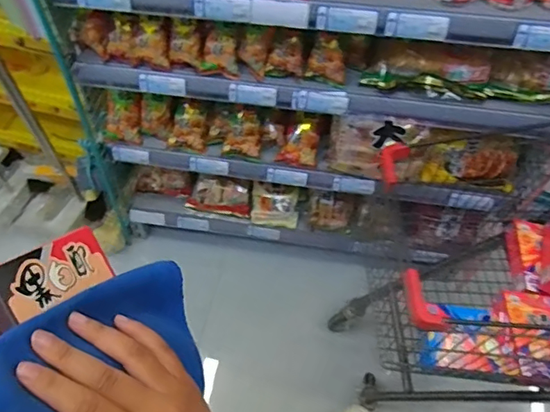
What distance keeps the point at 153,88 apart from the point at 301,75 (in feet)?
1.00

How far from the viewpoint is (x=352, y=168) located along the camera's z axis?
1127 mm

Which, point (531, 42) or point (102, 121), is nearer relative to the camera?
point (531, 42)

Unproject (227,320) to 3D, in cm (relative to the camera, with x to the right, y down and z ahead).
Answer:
(-14.6, 34.5, 150.2)

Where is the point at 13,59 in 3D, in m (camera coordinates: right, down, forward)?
(-0.812, -0.453, 1.502)

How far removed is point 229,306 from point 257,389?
0.824 feet

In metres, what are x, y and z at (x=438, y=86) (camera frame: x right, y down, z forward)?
(0.300, -0.221, 0.924)

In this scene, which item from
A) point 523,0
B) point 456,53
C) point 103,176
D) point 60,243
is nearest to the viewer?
point 60,243

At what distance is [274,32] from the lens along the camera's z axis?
93.5 centimetres

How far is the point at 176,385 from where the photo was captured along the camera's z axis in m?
0.31

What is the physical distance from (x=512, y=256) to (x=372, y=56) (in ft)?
1.72

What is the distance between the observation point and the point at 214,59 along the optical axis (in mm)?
940

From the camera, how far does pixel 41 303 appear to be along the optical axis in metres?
0.31

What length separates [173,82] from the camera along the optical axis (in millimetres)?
1000

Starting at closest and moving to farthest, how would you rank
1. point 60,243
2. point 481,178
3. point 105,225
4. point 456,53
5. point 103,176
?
point 60,243 < point 456,53 < point 481,178 < point 103,176 < point 105,225

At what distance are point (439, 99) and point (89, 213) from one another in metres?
1.07

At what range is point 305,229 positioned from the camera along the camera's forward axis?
145.2cm

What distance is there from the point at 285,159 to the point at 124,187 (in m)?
0.67

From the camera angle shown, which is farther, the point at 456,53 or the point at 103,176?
the point at 103,176

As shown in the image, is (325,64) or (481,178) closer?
(325,64)

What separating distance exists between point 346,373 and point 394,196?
50.8 centimetres

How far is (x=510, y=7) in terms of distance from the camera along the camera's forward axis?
0.78m

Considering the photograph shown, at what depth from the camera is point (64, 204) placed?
1612 mm
